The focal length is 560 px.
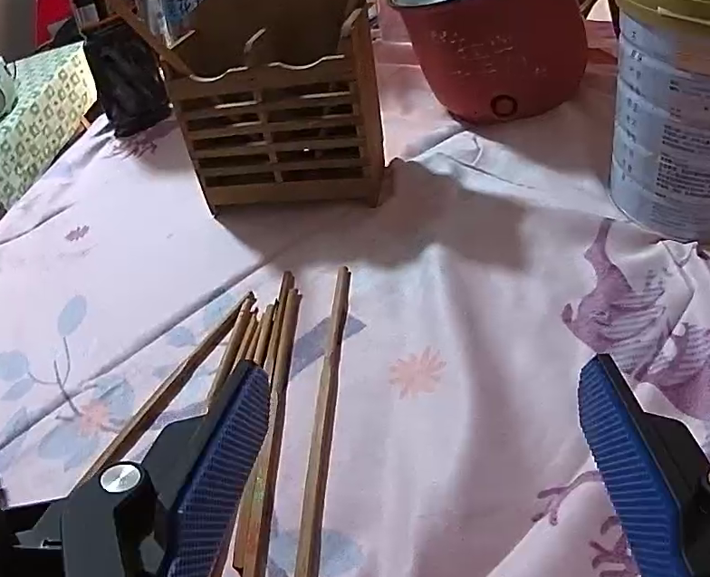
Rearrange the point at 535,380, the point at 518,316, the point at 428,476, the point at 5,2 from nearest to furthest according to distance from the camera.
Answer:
the point at 428,476
the point at 535,380
the point at 518,316
the point at 5,2

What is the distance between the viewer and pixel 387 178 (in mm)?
432

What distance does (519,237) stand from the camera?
36.2cm

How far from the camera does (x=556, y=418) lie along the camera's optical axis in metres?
0.26

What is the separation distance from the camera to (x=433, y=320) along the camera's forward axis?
322mm

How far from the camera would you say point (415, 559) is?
0.23 m

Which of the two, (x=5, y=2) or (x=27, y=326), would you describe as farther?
(x=5, y=2)

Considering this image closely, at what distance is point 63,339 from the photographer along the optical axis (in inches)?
14.58

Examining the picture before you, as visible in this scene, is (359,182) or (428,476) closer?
(428,476)

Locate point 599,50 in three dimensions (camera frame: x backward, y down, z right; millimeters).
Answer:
(-487, -239, 246)

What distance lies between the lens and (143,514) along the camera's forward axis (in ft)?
0.26

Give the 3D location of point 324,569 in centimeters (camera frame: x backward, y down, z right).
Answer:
(-23.0, 12.7, -1.7)

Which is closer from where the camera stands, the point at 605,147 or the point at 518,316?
the point at 518,316

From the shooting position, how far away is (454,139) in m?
0.46

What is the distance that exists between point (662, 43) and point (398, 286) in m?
0.22

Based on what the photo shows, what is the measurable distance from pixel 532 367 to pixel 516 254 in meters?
0.09

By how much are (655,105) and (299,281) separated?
0.26m

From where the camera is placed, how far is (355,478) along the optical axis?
26.2 centimetres

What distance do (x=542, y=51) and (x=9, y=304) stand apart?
0.49 m

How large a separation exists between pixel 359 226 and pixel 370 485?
200 mm

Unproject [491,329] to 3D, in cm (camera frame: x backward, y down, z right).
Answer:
(-31.1, 2.4, 7.7)

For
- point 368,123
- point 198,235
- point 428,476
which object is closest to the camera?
point 428,476

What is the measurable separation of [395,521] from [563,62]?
377mm
